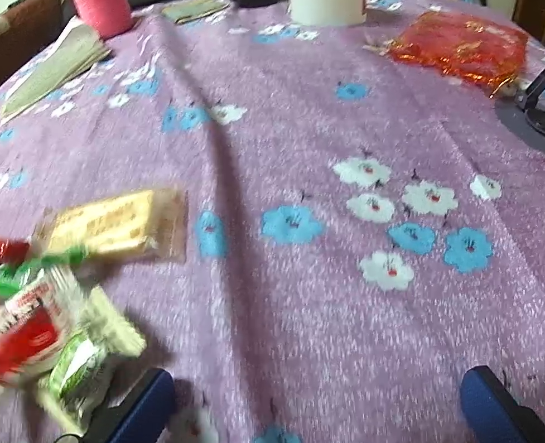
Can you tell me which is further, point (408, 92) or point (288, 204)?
point (408, 92)

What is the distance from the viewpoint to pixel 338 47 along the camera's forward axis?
278 mm

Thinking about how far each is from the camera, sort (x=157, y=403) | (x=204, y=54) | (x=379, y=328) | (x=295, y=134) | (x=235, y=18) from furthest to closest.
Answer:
(x=235, y=18) → (x=204, y=54) → (x=295, y=134) → (x=379, y=328) → (x=157, y=403)

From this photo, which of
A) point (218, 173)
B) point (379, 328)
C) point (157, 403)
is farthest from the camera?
point (218, 173)

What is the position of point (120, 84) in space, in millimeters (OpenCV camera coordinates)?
(-143, -131, 281)

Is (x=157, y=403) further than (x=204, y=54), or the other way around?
(x=204, y=54)

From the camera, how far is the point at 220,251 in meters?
0.125

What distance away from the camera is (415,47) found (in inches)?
9.78

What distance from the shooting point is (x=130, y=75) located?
296 mm

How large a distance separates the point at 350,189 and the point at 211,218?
6.8cm

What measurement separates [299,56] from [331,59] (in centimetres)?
2.8

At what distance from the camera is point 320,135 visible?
19.2 cm

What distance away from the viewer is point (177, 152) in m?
0.190

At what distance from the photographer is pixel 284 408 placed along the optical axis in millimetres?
100

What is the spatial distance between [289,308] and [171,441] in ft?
0.216

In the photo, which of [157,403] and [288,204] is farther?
[288,204]

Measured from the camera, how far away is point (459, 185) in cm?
15.7

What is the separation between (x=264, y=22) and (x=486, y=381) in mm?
405

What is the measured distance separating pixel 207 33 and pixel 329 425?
38.9cm

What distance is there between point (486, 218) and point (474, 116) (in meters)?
0.098

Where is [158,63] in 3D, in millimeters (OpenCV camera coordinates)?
(-98, -135, 258)

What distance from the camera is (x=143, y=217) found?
15.1 centimetres

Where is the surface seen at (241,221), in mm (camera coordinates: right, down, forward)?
(-14, 0, 156)
